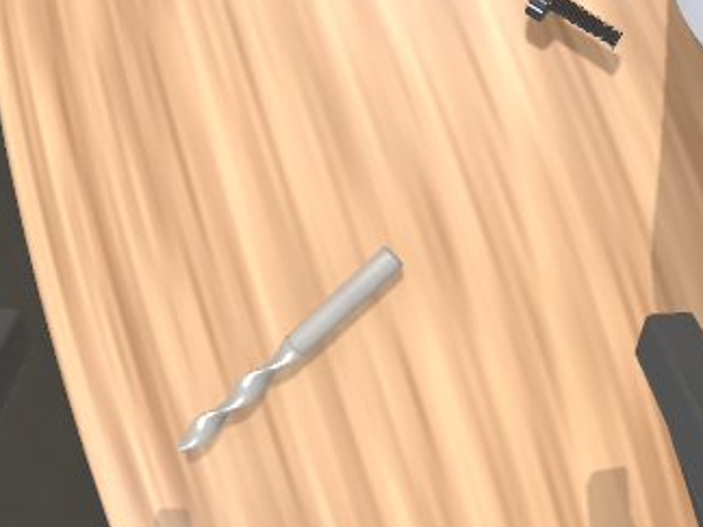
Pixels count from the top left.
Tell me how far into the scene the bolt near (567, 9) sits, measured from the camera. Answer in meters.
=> The camera is 0.149 m from the bolt near (567, 9).
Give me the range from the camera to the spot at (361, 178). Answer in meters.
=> It's roughly 0.164 m from the lens.
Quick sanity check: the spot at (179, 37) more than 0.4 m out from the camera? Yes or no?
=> no
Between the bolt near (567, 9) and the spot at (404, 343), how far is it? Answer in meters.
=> I get 0.083 m.
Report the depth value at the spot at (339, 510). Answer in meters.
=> 0.161 m.
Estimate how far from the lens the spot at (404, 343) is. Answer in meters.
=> Approximately 0.160 m.
